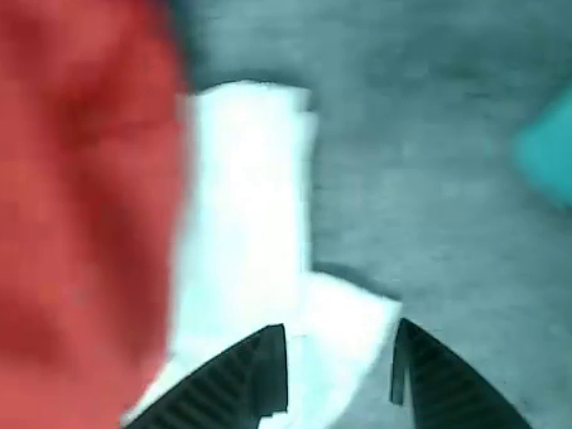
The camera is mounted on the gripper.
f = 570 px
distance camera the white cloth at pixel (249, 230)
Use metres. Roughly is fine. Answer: Looking through the camera, the white cloth at pixel (249, 230) is about 0.20 metres away.
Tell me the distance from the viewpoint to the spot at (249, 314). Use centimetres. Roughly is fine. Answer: The camera sees the spot at (249, 314) at a depth of 20 centimetres.
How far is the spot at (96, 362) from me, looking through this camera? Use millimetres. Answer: The z-distance from the camera to the spot at (96, 362) is 159 millimetres.
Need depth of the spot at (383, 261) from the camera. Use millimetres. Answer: The spot at (383, 261) has a depth from the camera of 212 millimetres.
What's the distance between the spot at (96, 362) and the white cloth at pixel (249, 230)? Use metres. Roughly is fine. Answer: The estimated distance from the white cloth at pixel (249, 230) to the spot at (96, 362) is 0.07 metres.
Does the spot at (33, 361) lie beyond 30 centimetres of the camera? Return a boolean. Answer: False
